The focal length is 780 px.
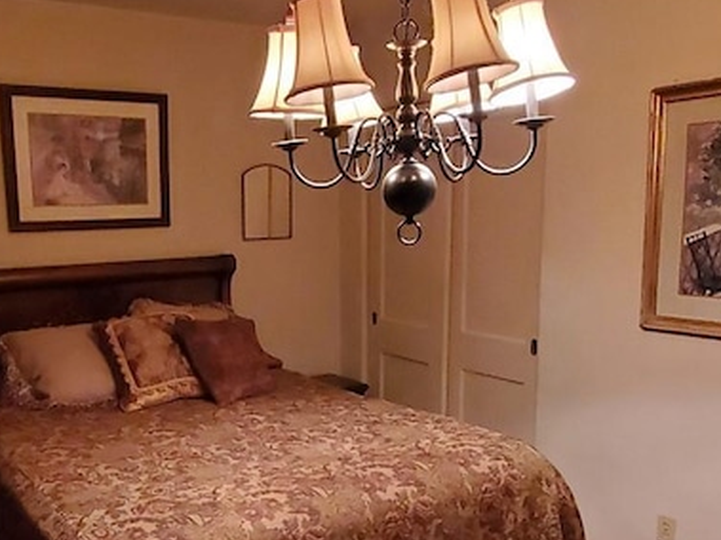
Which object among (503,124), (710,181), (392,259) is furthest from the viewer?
(392,259)

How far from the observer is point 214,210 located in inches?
155

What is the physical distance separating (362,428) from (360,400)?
0.43m

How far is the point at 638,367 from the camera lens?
9.83ft

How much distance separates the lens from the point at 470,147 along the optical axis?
182cm

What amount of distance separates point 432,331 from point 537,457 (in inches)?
61.4

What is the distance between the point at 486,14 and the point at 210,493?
1299 millimetres

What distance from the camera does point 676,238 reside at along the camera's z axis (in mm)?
2842

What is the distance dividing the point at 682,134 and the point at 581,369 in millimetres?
957

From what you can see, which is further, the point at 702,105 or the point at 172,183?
the point at 172,183

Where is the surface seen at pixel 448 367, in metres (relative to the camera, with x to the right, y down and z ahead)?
(0.42, 0.49, 3.85)

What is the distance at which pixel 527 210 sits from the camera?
342 centimetres

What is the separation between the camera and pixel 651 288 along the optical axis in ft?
9.59

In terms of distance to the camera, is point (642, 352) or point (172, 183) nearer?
point (642, 352)

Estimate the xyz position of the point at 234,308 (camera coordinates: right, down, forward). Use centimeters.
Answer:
(-66, 20, 400)

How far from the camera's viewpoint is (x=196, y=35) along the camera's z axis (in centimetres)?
382

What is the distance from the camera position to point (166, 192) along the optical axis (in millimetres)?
3726

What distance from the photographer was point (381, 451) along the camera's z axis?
2.30 metres

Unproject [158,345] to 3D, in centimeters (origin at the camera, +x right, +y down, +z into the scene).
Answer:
(-81, 30, 303)

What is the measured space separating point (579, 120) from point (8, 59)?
2.37 metres

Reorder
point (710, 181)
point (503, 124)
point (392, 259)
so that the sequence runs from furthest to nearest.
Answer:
point (392, 259) > point (503, 124) > point (710, 181)

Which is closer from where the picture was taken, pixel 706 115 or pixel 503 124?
pixel 706 115

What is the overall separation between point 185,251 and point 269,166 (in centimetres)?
66
